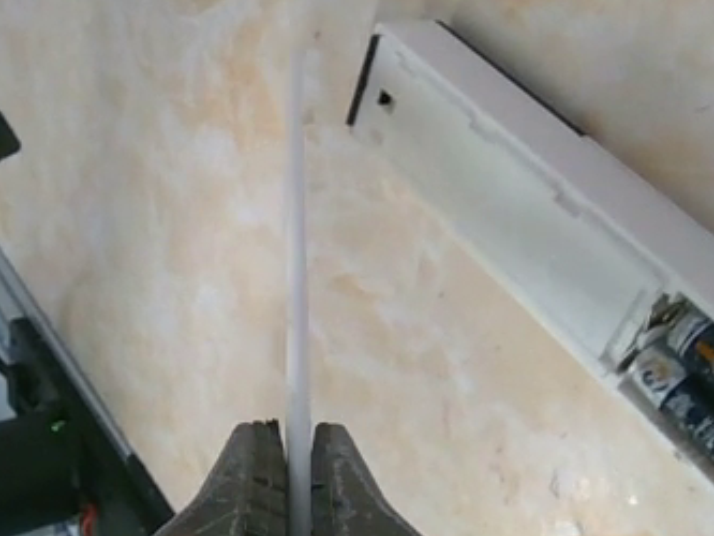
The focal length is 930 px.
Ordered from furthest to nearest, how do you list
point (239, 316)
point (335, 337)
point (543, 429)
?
1. point (239, 316)
2. point (335, 337)
3. point (543, 429)

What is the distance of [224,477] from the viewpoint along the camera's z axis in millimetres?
114

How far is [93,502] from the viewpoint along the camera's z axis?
1.600 ft

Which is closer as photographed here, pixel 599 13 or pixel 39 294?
pixel 599 13

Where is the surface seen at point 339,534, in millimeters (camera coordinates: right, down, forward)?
(-2, 27, 94)

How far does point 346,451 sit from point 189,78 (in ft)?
0.78

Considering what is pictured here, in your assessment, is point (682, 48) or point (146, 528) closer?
point (682, 48)

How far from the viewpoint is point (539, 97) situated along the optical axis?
208mm

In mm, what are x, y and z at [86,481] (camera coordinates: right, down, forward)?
(-145, 114, 486)

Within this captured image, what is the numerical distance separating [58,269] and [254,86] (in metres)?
0.24

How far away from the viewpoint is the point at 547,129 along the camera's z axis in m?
0.19

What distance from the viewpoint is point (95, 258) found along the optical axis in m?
0.45

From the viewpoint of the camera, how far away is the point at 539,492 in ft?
0.75

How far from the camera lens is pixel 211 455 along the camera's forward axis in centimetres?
38.2

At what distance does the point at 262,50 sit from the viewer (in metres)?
0.29

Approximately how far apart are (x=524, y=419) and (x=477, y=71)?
0.278ft

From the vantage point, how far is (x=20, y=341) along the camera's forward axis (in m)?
0.54

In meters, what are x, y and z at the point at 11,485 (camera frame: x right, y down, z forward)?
(-0.176, 0.111, 0.460)

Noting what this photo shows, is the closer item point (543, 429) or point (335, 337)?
point (543, 429)

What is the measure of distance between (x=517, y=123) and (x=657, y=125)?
2.7 centimetres

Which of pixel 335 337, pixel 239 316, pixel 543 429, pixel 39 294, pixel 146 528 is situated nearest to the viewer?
pixel 543 429

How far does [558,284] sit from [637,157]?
0.104ft

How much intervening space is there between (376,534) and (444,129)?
12.7cm
